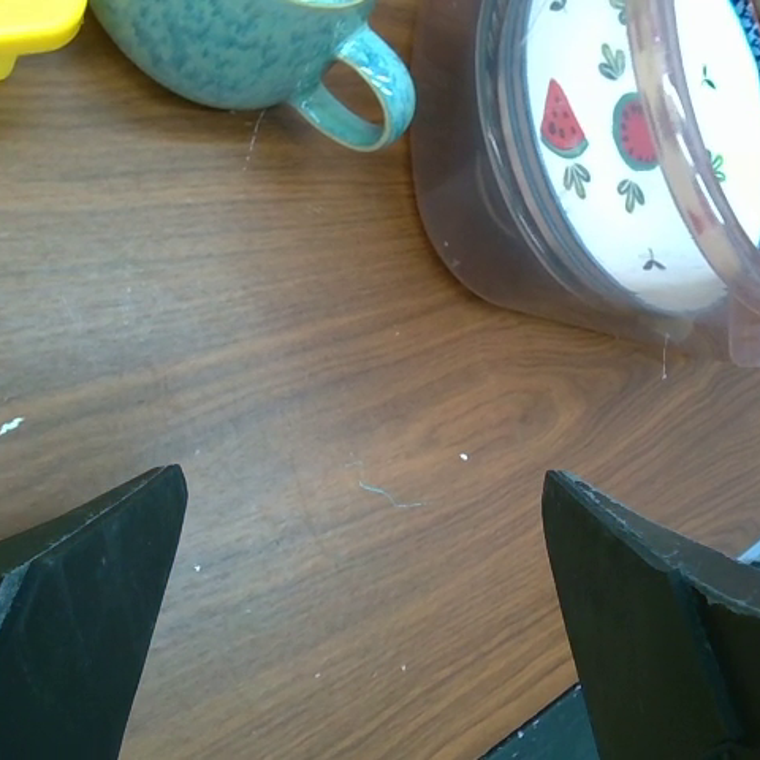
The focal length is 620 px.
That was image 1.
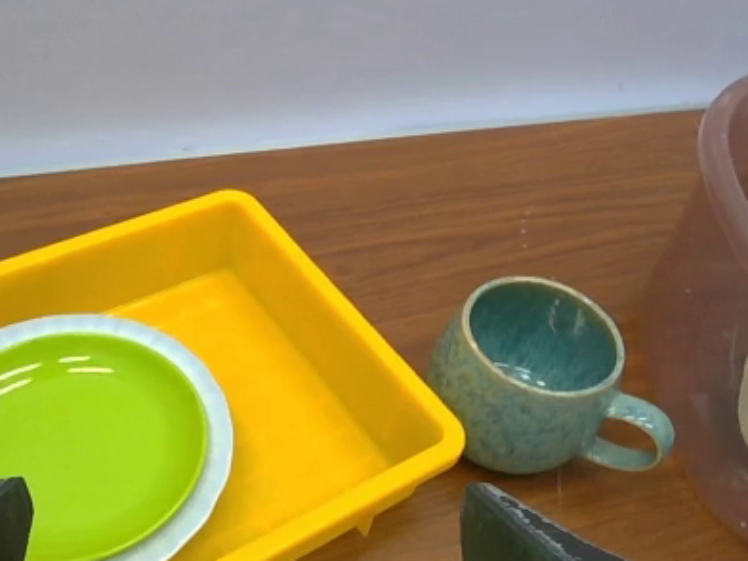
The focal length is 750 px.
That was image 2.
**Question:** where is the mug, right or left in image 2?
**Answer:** right

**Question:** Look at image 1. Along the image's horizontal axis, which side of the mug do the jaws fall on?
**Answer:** right

